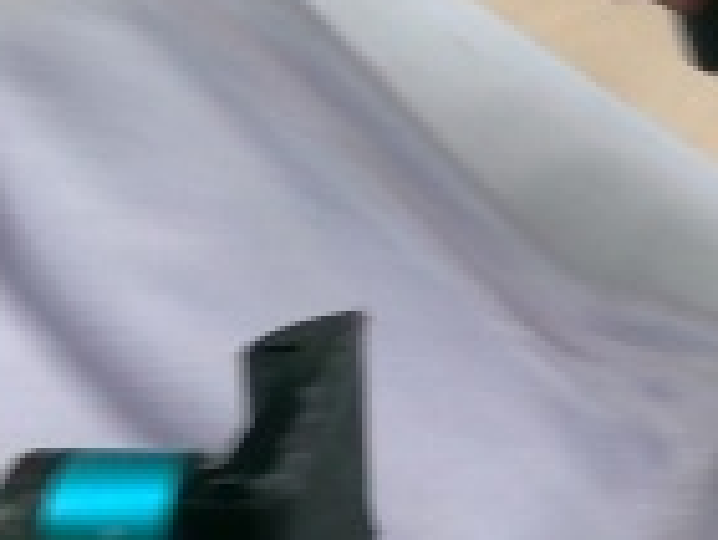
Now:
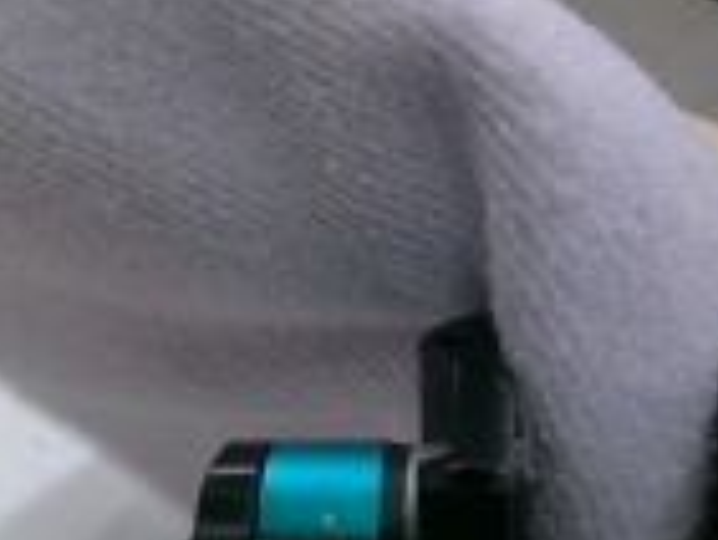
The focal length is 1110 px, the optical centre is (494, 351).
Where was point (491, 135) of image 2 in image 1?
moved
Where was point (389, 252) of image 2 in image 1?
moved
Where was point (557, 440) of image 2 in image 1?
moved
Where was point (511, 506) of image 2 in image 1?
on the gripper
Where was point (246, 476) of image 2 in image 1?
on the gripper
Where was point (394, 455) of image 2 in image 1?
on the gripper
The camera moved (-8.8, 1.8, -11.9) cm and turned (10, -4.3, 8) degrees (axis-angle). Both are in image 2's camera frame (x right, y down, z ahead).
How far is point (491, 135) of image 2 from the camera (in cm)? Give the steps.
In image 1: it moved, so can't triangulate
Depth by eye ≈ 8.8 cm
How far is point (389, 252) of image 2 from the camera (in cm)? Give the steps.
In image 1: it moved, so can't triangulate
Depth by eye ≈ 9.6 cm
